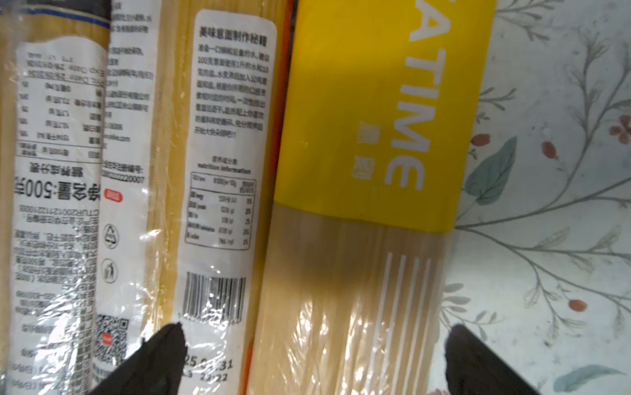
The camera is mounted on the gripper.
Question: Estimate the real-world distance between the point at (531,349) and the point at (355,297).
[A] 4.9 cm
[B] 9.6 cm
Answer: B

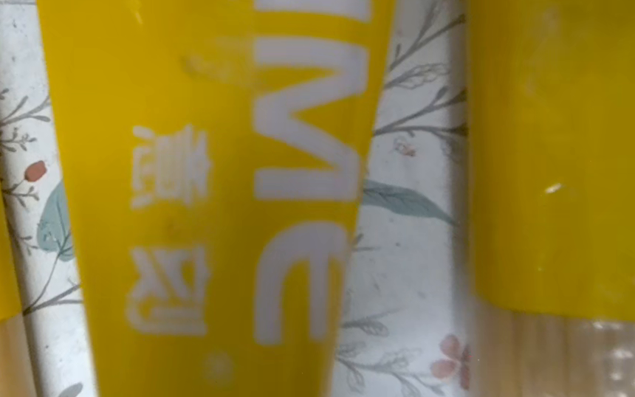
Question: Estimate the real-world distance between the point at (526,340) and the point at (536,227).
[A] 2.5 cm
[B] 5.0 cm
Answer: A

